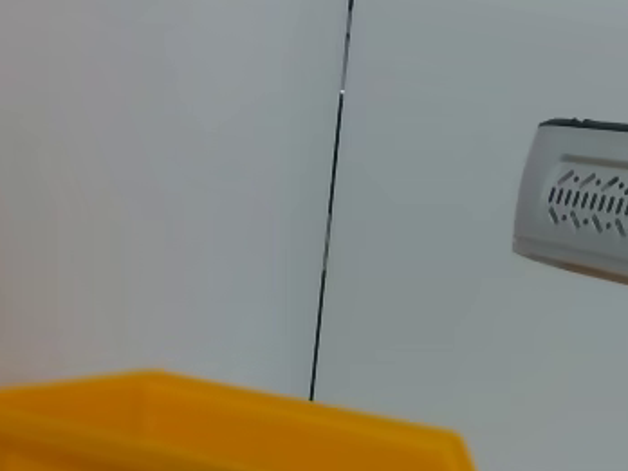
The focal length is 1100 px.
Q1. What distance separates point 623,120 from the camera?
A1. about 0.783 meters

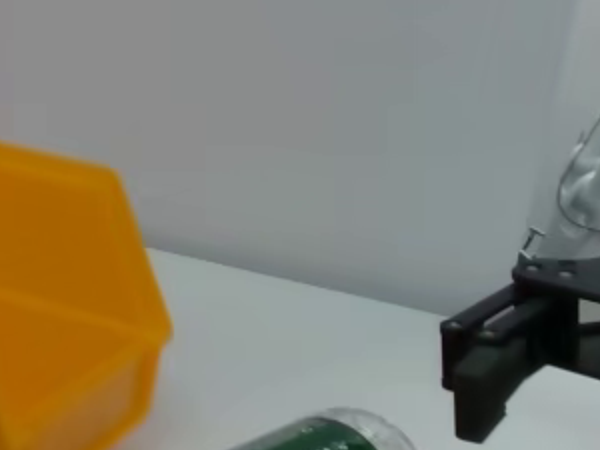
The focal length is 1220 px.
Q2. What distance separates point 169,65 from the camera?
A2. about 0.803 meters

